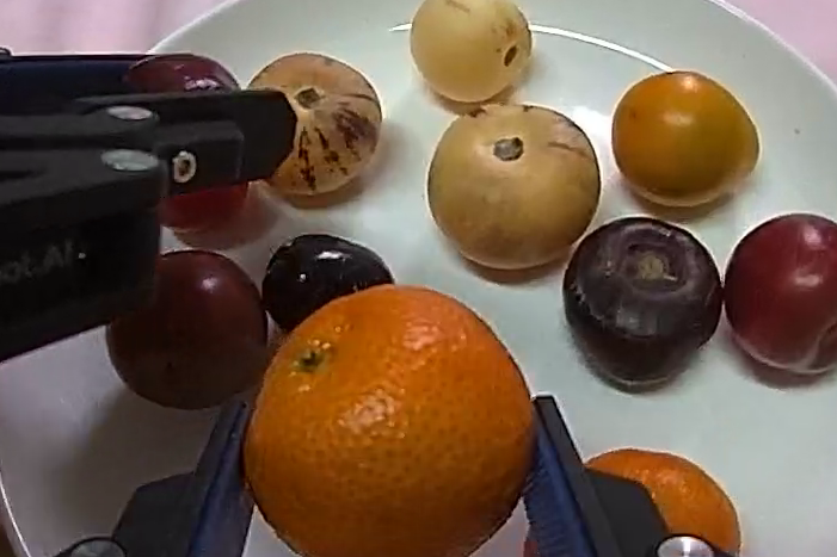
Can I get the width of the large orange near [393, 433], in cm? 4.6
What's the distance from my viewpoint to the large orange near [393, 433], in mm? 99
